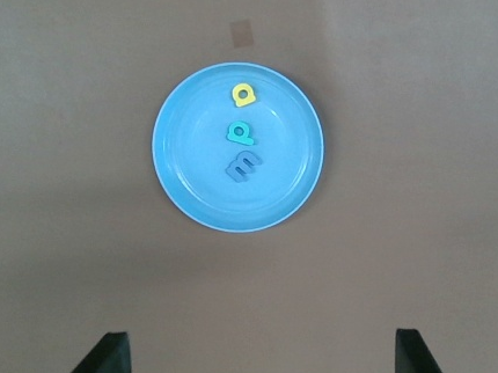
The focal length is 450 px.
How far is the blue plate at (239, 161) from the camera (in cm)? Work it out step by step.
Physical size ≈ 19.6 cm
Edges: (153, 147), (323, 147)
Apparent size = 323 − 153 = 170 px
Distance = focal length × physical size ÷ apparent size = 450 × 19.6 ÷ 170 = 51.9 cm
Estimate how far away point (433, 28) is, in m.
0.530
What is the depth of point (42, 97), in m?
0.523
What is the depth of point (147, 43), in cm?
51.9
